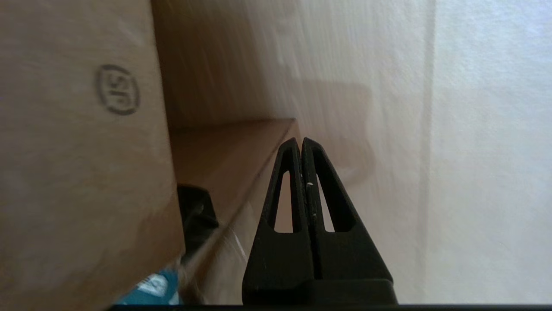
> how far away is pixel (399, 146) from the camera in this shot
17.2 cm.
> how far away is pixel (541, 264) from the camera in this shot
17.7 cm.
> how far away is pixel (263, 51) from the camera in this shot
18.1 cm.
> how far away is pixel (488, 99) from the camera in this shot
14.7 cm.
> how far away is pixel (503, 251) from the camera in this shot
18.1 cm.
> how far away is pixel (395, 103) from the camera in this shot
16.2 cm.
